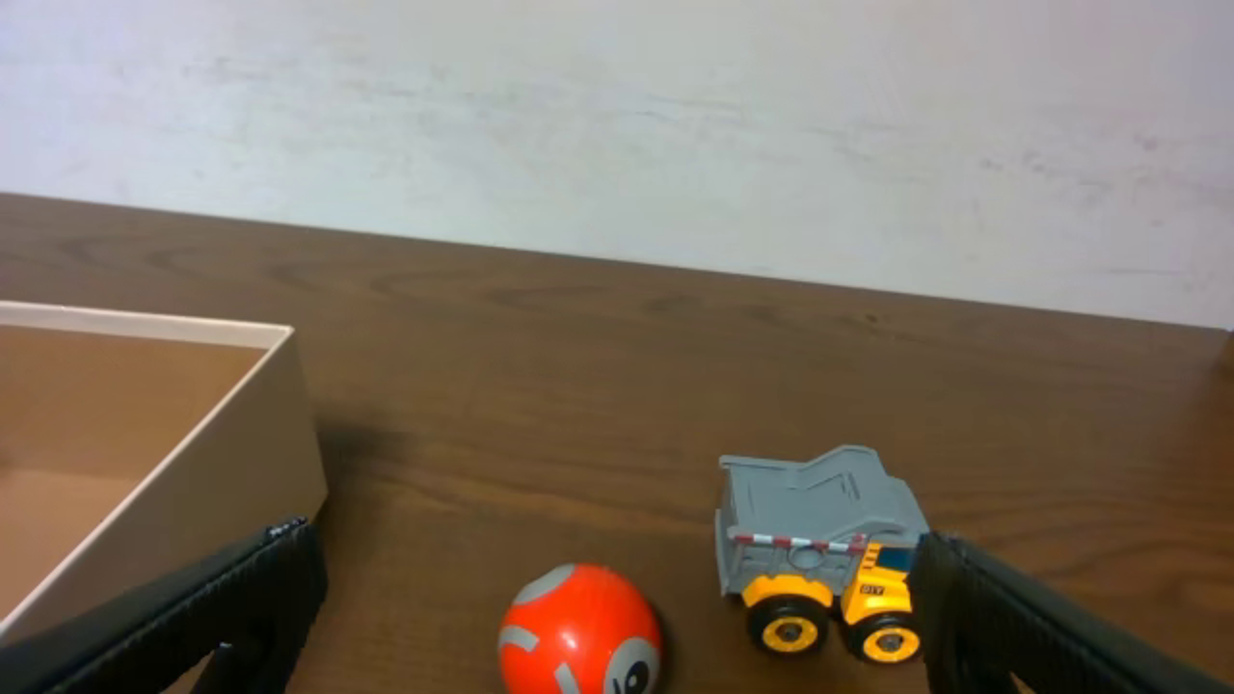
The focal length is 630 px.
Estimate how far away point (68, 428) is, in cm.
29.9
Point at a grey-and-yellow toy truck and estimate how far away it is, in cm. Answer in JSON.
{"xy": [820, 521], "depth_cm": 24.7}
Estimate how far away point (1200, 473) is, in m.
0.398
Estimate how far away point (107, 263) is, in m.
0.522
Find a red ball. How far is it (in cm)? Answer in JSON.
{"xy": [581, 633], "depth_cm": 20.9}
